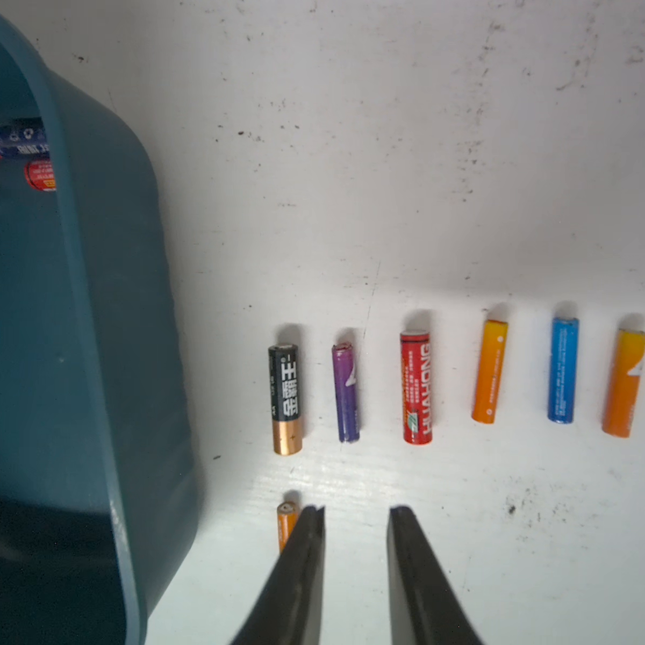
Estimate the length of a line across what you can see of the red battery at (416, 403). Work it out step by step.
Real span ~ 4.7 cm
Endpoints: (415, 331), (418, 444)
Span in pixels = sqrt((418 - 415)**2 + (444 - 331)**2) = 113 px
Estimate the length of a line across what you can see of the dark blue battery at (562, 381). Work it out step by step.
Real span ~ 4.2 cm
Endpoints: (560, 423), (566, 318)
Span in pixels = sqrt((566 - 560)**2 + (423 - 318)**2) = 105 px
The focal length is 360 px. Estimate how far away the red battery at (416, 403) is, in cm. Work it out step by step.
Distance from the camera = focal length * real span / span in pixels = 360 * 4.7 / 113 = 15.0 cm
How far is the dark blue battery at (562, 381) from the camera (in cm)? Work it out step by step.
Distance from the camera = focal length * real span / span in pixels = 360 * 4.2 / 105 = 14.4 cm
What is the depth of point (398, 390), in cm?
17.1
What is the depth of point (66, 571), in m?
0.193
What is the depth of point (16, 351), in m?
0.189
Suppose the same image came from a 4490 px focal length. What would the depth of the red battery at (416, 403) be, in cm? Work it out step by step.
Distance from the camera = focal length * real span / span in pixels = 4490 * 4.7 / 113 = 186.8 cm
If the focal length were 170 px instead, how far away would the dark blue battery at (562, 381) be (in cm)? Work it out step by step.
Distance from the camera = focal length * real span / span in pixels = 170 * 4.2 / 105 = 6.8 cm
